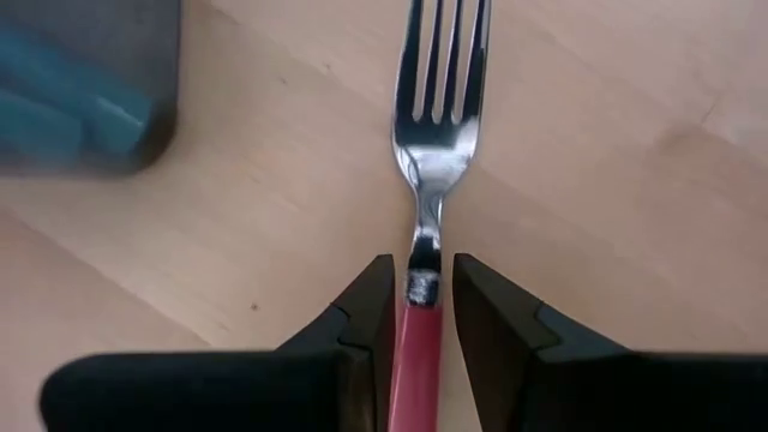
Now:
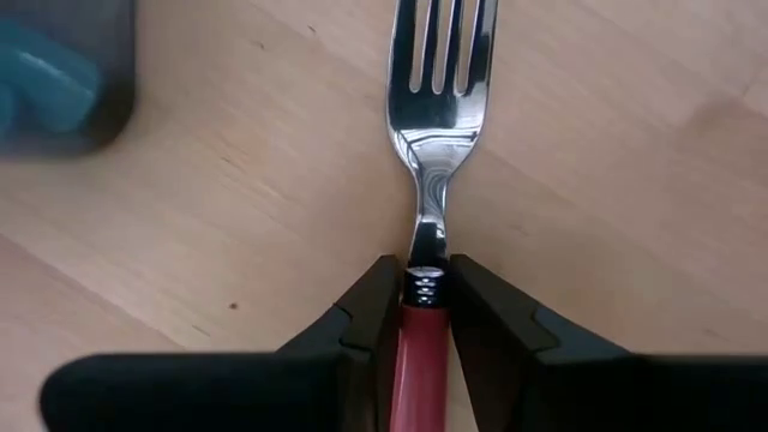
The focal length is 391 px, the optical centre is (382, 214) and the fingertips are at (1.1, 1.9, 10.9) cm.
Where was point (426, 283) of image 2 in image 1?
[422, 283]
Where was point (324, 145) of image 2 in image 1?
[337, 166]
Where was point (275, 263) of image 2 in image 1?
[289, 269]
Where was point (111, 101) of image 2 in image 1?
[158, 129]
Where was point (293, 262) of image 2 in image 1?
[305, 267]
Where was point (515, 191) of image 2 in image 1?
[505, 204]
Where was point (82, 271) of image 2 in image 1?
[122, 274]
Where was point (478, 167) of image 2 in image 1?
[472, 183]
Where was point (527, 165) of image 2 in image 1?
[515, 181]
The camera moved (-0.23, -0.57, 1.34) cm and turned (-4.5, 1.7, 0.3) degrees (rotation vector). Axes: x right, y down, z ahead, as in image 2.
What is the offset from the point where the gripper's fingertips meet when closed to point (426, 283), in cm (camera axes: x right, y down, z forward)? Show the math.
Same point in image 1: (422, 283)
Lens distortion: small
Corrected for the turn = (422, 283) rotated by (4.5, -1.7, -0.3) degrees = (410, 251)
Shift in y = 251 - 283 = -32 px
Pixels from centre = 251 - 214 = 37 px
Depth = (focal length · move down - pixels from centre · move ahead) / shift = (391 · (-0.57) - 37 · 1.34) / (-32) = (-222.87 - 49.58) / (-32) = -272.45 / (-32) = 8.5 cm
Right of the camera = (x - centre x) · depth / focal length = (426 - 382) · 8.5 / 391 = 1.0 cm
Down from the camera = (y - centre y) · depth / focal length = (283 - 214) · 8.5 / 391 = 1.5 cm
From the fingertips = (right, down, depth) - fingertips = (1.0, 1.5, 8.5) - (1.1, 1.9, 10.9) = (-0.1, -0.4, -2.4) cm
If I closed now, would that point be between the fingertips? maybe
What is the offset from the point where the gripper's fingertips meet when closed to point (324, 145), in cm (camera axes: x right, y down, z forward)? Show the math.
Same point in image 1: (337, 166)
Lens distortion: small
Corrected for the turn = (337, 166) rotated by (4.5, -1.7, -0.3) degrees = (324, 134)
Shift in y = 134 - 145 = -11 px
Pixels from centre = 134 - 214 = -80 px
Depth = (focal length · move down - pixels from centre · move ahead) / shift = (391 · (-0.57) - (-80) · 1.34) / (-11) = (-222.87 - (-107.2)) / (-11) = -115.67 / (-11) = 10.5 cm
Right of the camera = (x - centre x) · depth / focal length = (324 - 382) · 10.5 / 391 = -1.6 cm
Down from the camera = (y - centre y) · depth / focal length = (145 - 214) · 10.5 / 391 = -1.9 cm
From the fingertips = (right, down, depth) - fingertips = (-1.6, -1.9, 10.5) - (1.1, 1.9, 10.9) = (-2.7, -3.8, -0.4) cm
If I closed now, would that point be between the fingertips? no
